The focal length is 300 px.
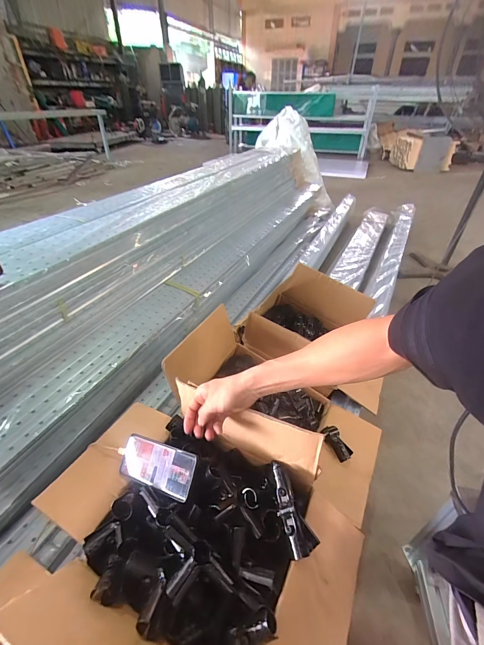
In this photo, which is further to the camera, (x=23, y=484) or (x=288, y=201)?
(x=288, y=201)

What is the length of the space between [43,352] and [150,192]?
822 millimetres

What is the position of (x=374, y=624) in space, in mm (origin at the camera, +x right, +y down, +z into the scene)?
(281, 638, 634)

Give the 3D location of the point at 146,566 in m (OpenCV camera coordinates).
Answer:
(-0.140, 0.359, 0.440)

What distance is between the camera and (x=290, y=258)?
1.848m

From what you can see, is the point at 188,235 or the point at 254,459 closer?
the point at 254,459

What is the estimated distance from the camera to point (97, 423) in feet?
2.806

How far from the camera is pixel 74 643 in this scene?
35.3 cm

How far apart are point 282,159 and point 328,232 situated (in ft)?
2.121

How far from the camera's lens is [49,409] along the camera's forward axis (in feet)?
2.394

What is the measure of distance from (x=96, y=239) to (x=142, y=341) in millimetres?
347

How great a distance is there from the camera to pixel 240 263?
1.419 metres

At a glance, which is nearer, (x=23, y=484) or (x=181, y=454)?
(x=181, y=454)

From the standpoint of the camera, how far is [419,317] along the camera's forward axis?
32.4cm

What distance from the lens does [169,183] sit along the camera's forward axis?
1440mm

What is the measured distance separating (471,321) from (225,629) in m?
0.509

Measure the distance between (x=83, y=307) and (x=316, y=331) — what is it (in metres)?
0.738

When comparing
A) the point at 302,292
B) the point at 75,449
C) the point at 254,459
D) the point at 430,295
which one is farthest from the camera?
the point at 302,292

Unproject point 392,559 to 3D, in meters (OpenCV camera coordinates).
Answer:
(0.363, 0.571, 0.722)

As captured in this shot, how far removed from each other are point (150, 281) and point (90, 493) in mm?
745

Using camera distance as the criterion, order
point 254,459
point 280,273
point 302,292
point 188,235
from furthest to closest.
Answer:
1. point 280,273
2. point 188,235
3. point 302,292
4. point 254,459

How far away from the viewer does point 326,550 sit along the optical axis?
502 millimetres

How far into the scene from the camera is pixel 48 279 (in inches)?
30.89
